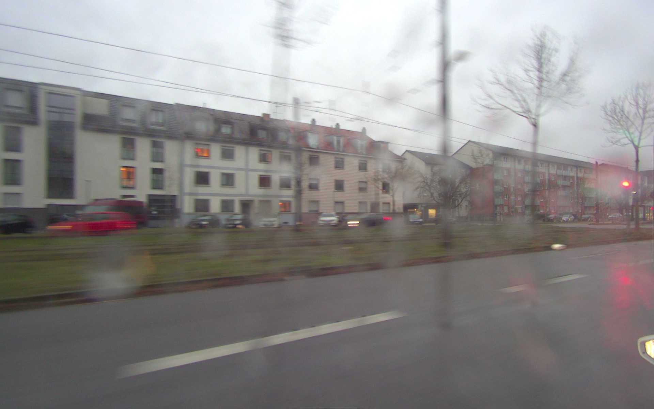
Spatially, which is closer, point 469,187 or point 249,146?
point 249,146

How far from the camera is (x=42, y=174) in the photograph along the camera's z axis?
99.8 ft

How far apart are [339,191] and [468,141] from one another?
44610mm

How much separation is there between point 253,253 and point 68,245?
7149mm

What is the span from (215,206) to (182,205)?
3602 mm

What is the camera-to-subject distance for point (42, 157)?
30437 mm

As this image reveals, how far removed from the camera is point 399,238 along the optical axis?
14932mm

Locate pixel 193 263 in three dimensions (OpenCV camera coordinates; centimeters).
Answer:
(-288, 116, 711)

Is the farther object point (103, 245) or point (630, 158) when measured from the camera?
point (630, 158)

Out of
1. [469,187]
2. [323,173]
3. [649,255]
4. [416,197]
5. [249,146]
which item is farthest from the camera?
[416,197]

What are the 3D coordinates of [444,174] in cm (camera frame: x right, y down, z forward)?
(388, -106, 1132)

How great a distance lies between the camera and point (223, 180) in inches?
1552

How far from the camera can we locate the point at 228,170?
3959cm

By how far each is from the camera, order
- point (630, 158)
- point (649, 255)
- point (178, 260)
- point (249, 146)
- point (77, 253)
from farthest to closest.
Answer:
point (249, 146)
point (630, 158)
point (649, 255)
point (77, 253)
point (178, 260)

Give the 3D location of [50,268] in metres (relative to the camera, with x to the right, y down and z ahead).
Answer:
(-5.39, 1.15, 6.49)

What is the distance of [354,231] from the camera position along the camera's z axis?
19.3 m

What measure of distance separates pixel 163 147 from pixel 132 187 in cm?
510

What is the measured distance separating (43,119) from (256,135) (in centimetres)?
2042

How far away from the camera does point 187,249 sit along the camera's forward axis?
10232 mm

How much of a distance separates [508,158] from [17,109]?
83566mm

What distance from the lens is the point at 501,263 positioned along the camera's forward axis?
8.75 m

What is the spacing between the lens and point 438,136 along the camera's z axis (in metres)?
11.3

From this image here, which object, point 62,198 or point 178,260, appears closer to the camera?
point 178,260
